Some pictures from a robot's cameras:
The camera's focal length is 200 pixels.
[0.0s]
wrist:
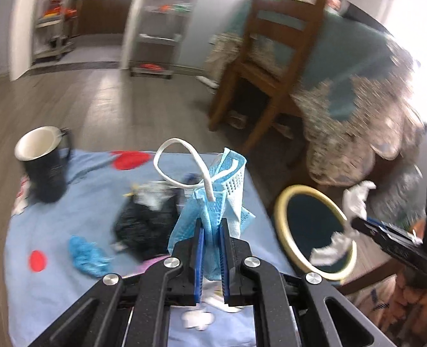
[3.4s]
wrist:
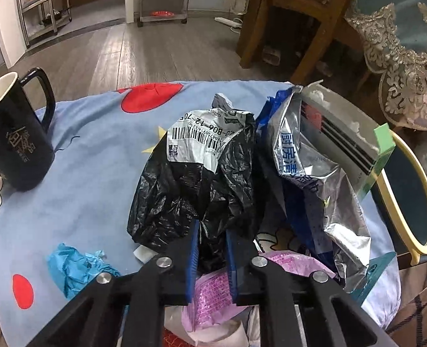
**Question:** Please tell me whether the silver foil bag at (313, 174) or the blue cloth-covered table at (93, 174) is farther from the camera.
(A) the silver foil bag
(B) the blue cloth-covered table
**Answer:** B

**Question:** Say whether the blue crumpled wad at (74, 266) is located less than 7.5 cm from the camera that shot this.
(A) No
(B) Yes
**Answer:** A

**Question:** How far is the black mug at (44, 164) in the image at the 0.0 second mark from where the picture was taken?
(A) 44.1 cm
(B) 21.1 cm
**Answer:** B

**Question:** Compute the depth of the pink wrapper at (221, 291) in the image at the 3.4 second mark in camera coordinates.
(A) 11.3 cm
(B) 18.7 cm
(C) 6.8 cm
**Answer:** A

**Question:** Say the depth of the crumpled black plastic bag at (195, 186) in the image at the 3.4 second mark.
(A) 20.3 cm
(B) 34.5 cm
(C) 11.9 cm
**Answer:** C

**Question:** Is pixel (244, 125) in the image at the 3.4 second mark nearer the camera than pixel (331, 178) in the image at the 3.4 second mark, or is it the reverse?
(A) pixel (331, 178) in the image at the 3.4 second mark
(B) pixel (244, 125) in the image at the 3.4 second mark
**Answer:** A

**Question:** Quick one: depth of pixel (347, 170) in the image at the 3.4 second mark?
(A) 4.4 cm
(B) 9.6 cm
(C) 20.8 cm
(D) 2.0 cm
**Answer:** B

